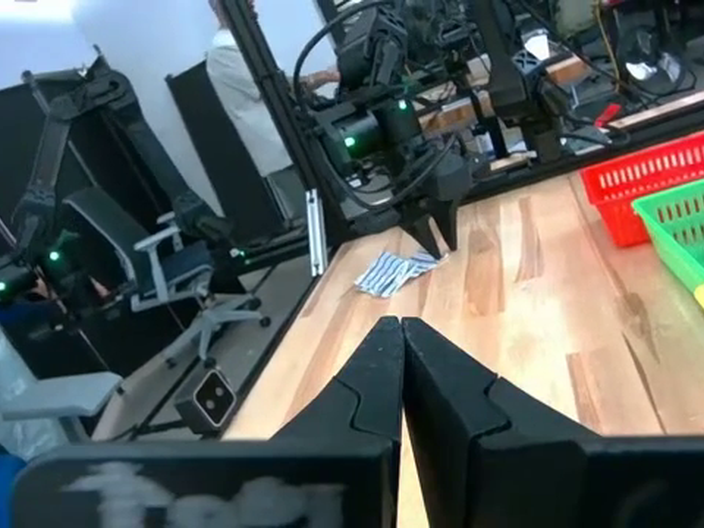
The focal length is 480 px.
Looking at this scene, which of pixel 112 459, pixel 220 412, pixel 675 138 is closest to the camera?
pixel 112 459

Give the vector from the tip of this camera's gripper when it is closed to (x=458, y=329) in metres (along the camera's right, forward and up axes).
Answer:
(0.088, 0.348, -0.045)

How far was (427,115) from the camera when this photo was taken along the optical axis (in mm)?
1833

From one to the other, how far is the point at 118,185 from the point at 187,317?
100.1cm

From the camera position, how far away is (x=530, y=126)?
692 mm

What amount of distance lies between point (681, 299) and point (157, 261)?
2.694 metres

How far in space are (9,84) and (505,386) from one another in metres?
3.791

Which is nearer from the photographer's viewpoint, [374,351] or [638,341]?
[374,351]

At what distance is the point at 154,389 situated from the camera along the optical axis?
289.3cm

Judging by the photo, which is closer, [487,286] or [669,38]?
[487,286]

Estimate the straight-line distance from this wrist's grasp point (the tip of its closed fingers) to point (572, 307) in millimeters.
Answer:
353

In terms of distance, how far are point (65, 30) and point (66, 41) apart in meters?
0.091

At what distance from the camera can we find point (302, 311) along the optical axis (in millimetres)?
652

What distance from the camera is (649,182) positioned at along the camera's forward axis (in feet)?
1.647

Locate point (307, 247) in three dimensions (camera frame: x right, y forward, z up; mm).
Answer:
(-83, 898, 32)

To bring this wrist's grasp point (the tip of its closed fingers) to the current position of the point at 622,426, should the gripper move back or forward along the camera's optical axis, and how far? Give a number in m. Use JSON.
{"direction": "forward", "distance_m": 0.179}

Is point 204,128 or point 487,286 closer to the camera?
point 487,286

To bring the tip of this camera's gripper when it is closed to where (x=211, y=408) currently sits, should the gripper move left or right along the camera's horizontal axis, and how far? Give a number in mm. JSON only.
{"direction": "left", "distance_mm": 147}

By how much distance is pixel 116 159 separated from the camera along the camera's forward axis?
328.5 cm

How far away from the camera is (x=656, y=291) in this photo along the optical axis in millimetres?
383

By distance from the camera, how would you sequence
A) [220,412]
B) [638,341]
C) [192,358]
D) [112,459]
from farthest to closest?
[192,358] > [220,412] > [638,341] > [112,459]

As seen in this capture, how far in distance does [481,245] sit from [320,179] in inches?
13.09

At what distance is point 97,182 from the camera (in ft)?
10.000

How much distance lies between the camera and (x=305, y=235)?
91.4 cm

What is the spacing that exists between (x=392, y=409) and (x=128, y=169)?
12.100ft

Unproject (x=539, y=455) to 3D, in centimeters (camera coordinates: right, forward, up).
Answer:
(1.7, 4.3, -1.7)

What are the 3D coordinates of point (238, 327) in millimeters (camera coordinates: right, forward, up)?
(-745, 3170, -419)
